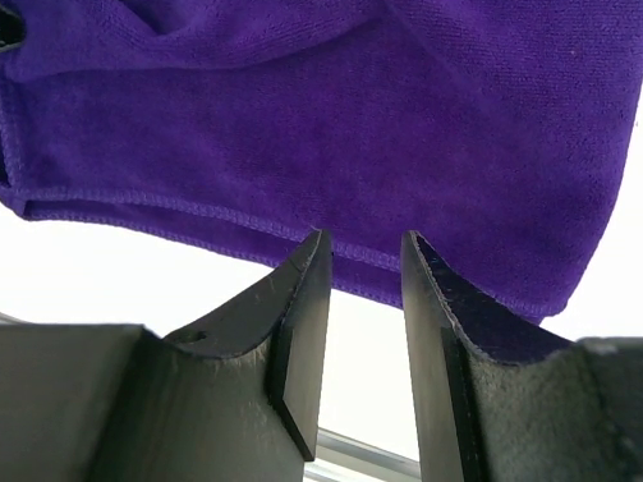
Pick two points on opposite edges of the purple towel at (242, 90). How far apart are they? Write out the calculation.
True span ~ 26.2 cm
Edge pixels: (3, 54), (626, 148)
Span in the image = sqrt((626 - 3)**2 + (148 - 54)**2) = 630 px
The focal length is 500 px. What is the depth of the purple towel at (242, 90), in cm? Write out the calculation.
Depth = focal length * true span / span in the image = 500 * 26.2 / 630 = 20.8 cm
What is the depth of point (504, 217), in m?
0.20
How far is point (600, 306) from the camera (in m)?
0.22
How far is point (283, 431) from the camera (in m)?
0.07
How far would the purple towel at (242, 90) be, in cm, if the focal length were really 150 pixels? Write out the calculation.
Depth = focal length * true span / span in the image = 150 * 26.2 / 630 = 6.2 cm
